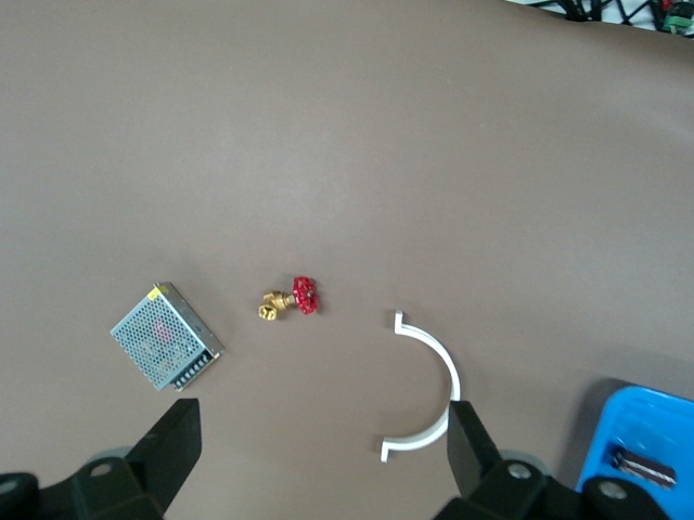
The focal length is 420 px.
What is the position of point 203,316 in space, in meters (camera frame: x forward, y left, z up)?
(0.604, 0.212, -0.075)

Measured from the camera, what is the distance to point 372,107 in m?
0.557

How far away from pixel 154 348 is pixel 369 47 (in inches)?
19.89

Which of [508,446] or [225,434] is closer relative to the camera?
[508,446]

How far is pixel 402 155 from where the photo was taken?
554mm

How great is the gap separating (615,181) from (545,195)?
8.4 centimetres

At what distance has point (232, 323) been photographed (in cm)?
59.8

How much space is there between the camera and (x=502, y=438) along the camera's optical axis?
552 mm

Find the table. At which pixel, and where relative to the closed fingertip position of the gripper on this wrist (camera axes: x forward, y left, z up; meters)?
(322, 455), offset (0.424, 0.029, -0.206)

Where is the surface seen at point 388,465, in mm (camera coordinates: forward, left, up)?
(575, -53, -276)

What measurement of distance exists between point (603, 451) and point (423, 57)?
0.556 metres

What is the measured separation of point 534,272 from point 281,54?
17.52 inches

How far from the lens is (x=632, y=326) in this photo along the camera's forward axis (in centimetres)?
52.3

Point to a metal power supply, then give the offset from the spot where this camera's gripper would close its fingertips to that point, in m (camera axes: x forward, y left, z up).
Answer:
(165, 336), offset (0.416, 0.246, -0.037)

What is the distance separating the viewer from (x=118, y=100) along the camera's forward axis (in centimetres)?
60.7

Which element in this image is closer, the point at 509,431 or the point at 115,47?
the point at 509,431

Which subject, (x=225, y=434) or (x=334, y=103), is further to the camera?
(x=225, y=434)

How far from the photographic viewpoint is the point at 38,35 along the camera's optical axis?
62.0 centimetres

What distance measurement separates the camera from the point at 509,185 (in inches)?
21.12
